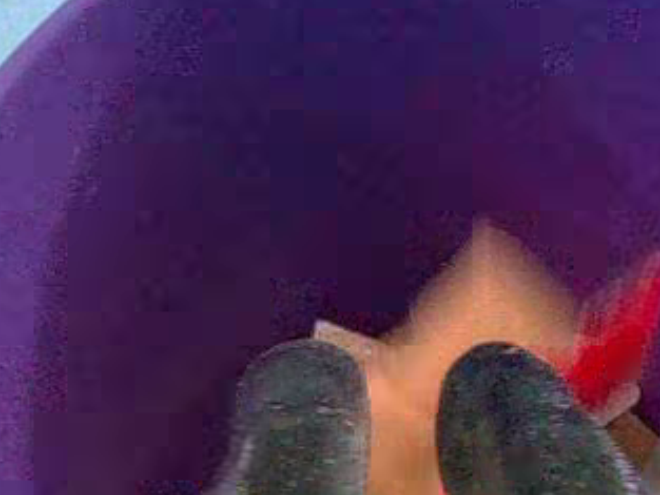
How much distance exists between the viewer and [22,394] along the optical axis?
24.3cm

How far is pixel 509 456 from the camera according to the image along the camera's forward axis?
73 mm

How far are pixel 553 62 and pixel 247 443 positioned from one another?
0.835ft

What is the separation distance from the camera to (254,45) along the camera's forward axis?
0.919 feet

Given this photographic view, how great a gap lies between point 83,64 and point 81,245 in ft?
0.18

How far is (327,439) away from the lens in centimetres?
7.4

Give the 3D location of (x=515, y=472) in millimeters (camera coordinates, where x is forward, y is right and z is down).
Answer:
(71, 16, 19)

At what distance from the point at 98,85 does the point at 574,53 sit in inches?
6.23

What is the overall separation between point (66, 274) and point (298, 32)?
0.352ft

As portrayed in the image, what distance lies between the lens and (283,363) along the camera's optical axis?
0.307ft

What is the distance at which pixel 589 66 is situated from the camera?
298mm

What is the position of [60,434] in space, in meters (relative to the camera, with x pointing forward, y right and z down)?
(0.255, -0.081, 0.057)

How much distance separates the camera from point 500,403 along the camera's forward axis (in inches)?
3.16

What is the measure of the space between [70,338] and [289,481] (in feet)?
0.69

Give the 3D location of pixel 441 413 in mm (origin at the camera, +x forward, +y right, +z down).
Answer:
(89, 12, 18)

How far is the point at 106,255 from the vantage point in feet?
0.91

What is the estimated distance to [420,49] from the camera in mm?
301

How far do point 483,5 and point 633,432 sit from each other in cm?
20.3
